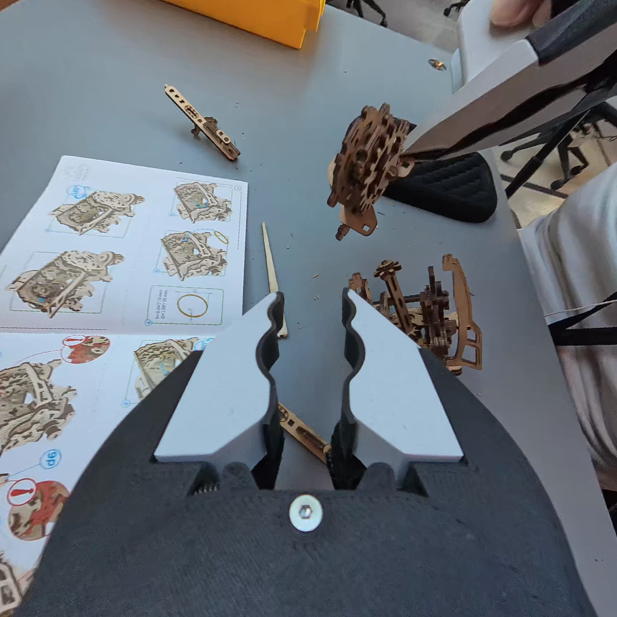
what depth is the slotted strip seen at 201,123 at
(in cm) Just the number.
26
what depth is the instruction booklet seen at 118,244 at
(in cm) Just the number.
20
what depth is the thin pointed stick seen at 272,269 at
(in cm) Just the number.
22
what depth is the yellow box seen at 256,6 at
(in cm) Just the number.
37
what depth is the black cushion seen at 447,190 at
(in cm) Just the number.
29
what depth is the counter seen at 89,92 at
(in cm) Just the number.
27
